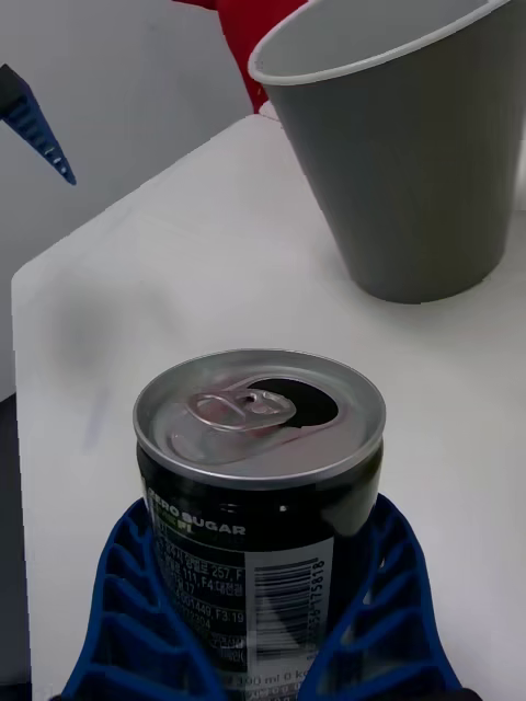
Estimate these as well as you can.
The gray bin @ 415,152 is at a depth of 28 cm.
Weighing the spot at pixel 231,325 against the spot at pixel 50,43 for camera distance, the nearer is the spot at pixel 231,325.
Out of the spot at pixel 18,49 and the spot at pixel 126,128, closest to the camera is the spot at pixel 18,49.
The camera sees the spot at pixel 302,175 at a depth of 64 cm.
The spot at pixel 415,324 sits 40 cm from the camera.
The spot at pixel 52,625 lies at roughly 34 cm from the camera.
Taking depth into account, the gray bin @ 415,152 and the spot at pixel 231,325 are 27 cm apart.
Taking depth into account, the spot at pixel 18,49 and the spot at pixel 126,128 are 36 cm apart.
